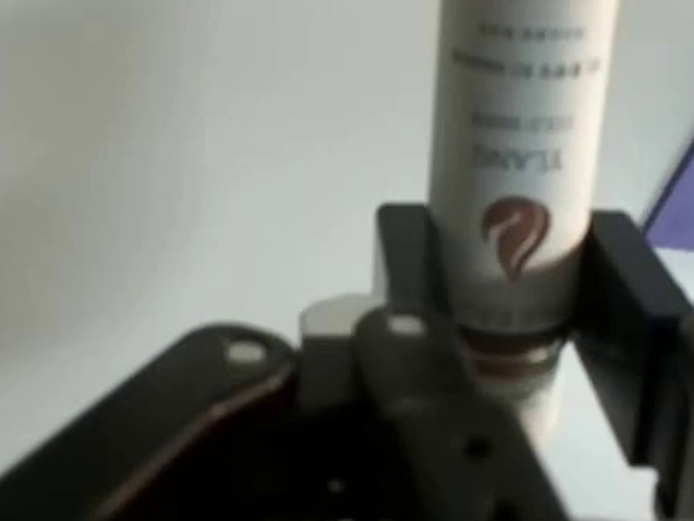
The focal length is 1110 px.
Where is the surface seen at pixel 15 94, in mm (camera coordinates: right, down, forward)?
(-68, -34, 224)

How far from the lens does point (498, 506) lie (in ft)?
0.305

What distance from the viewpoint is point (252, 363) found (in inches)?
4.73

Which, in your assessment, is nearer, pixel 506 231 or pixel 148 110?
pixel 506 231

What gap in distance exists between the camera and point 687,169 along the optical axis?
306 millimetres

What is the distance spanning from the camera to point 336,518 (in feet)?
0.421

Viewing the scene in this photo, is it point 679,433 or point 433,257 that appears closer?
point 679,433

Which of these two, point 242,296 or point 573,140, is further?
point 242,296

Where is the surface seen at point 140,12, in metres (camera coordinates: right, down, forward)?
(-0.042, -0.051, 0.222)

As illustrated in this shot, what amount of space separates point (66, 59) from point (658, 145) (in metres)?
0.159

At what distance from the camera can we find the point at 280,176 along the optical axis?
0.261 metres

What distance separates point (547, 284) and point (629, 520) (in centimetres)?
27.5

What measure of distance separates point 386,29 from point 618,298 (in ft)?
0.369

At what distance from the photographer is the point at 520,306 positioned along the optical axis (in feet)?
0.523

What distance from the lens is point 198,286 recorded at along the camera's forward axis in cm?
27.4

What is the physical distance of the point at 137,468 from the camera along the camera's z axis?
0.335 ft

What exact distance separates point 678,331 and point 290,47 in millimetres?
127

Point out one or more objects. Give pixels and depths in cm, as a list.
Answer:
- small white-labelled bottle (524, 107): 14.6 cm
